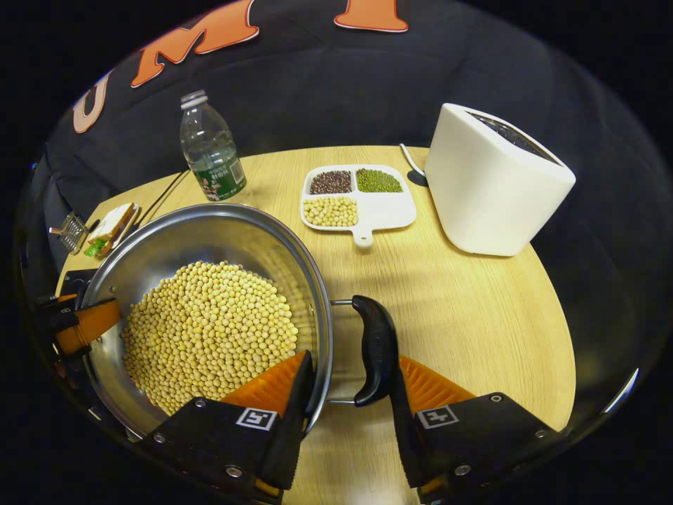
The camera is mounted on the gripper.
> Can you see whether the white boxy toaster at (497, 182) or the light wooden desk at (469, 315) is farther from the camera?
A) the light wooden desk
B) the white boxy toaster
A
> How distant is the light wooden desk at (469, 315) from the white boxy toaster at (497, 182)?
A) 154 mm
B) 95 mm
A
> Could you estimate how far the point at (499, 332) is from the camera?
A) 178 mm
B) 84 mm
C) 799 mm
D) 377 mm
A
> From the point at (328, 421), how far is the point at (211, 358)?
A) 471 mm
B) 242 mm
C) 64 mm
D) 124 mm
D
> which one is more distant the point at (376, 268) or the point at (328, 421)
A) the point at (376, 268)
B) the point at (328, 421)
A
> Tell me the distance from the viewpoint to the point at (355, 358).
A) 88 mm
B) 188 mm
B
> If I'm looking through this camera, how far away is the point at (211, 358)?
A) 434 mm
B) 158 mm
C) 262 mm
B
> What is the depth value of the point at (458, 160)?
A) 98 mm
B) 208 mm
B
